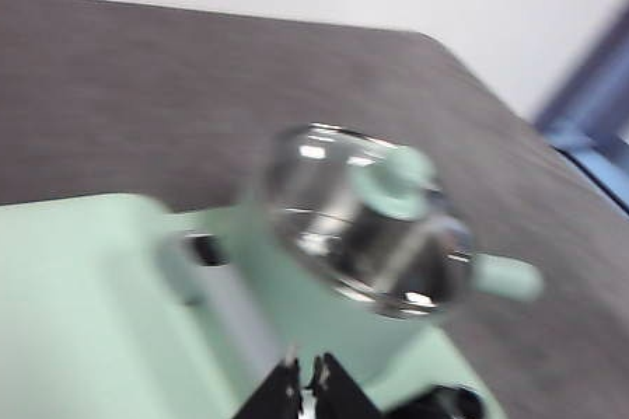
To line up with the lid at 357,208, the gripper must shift right.
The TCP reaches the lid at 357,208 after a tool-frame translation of 3.0 cm right, 5.7 cm down and 26.5 cm forward.
